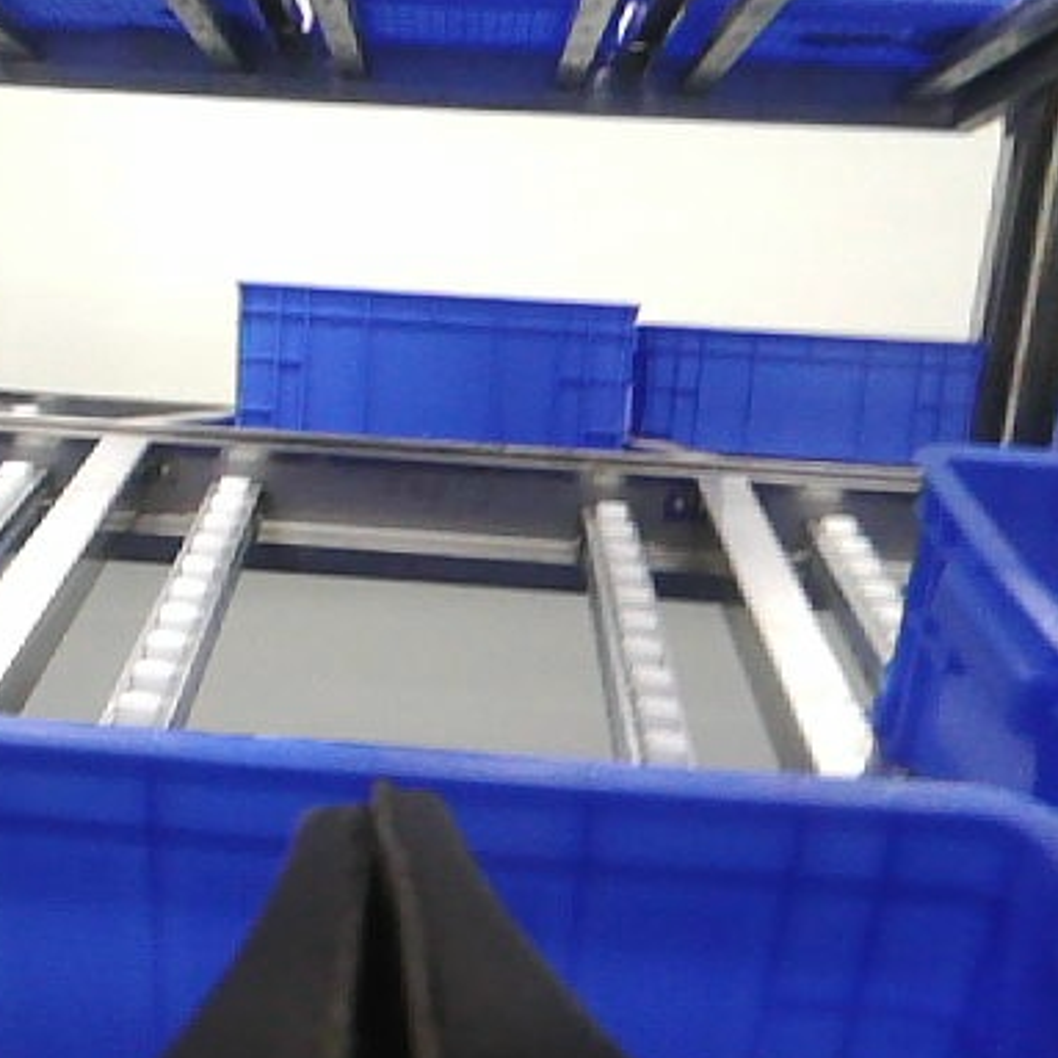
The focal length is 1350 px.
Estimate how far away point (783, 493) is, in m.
0.99
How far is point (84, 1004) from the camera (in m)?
0.46
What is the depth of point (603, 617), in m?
0.86
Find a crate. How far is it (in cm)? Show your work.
Pixel: (352, 363)
Edges: (240, 355), (629, 378)
Size in the image = √((629 - 240)² + (378 - 355)²) = 390 px
Physical size ≈ 37.5 cm
Distance = focal length · physical size / size in the image = 1350 · 37.5 / 390 = 129.8 cm
